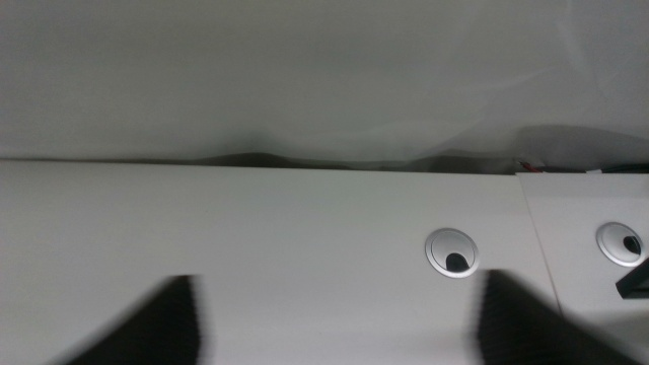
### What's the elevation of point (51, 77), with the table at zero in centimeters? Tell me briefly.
Relative to the table, the height of point (51, 77) is 11.6 cm.

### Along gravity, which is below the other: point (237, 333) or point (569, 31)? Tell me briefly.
The one that's lower is point (237, 333).

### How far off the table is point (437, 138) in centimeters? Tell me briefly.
Relative to the table, the height of point (437, 138) is 2.0 cm.

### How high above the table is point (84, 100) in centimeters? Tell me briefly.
Measured up from the table, point (84, 100) is at 8.8 cm.

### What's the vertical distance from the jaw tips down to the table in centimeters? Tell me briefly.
The tool tip's height over the table is 29.9 cm.

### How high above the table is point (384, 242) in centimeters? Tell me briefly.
Point (384, 242) is 0.0 cm above the table.

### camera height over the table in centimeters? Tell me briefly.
The lens's height over the table is 41.4 cm.

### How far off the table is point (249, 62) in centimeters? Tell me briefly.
Point (249, 62) is 13.7 cm above the table.

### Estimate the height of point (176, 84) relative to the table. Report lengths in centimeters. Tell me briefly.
Measured up from the table, point (176, 84) is at 10.8 cm.

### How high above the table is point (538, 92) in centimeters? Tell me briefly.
Point (538, 92) is 9.2 cm above the table.

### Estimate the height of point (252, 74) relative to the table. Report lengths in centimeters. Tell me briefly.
Measured up from the table, point (252, 74) is at 12.2 cm.

